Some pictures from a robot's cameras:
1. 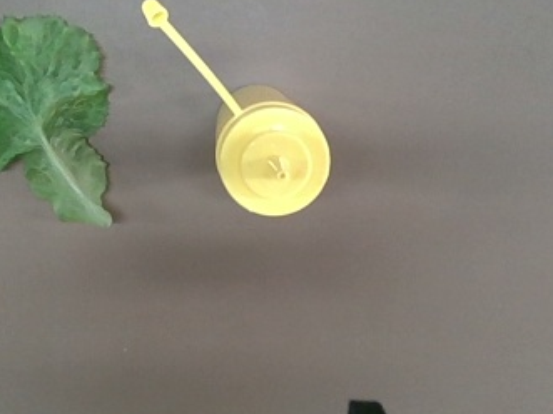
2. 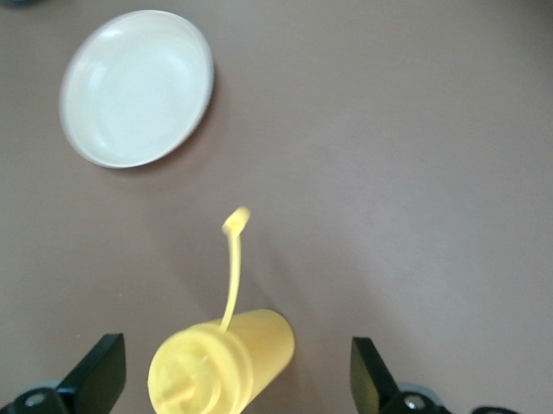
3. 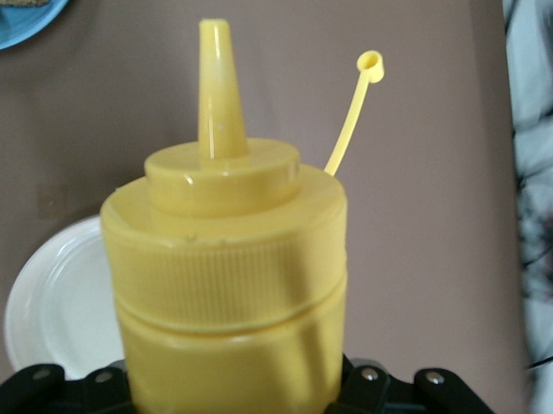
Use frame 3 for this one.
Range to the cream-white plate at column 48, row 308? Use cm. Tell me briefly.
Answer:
Somewhere near 31.1 cm.
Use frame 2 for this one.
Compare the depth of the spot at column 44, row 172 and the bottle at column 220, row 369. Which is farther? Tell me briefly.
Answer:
The spot at column 44, row 172, I'd say.
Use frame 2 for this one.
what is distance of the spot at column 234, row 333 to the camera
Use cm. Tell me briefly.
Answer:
Roughly 25.1 cm.
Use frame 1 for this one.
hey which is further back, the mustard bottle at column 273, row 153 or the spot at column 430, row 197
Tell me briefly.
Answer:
The spot at column 430, row 197.
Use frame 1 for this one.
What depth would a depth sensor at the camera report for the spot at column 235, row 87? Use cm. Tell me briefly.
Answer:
It's about 50.6 cm away.
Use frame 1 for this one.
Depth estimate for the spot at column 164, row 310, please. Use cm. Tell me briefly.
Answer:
It's about 54.7 cm away.
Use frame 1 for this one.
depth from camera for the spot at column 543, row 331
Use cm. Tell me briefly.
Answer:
Depth: 58.3 cm.
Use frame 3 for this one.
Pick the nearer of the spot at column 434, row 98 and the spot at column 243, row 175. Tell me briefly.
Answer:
The spot at column 243, row 175 is in front.
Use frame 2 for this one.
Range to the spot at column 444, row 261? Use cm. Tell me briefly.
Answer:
Approximately 35.8 cm.
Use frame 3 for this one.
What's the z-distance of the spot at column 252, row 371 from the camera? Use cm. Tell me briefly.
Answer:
7.4 cm from the camera.
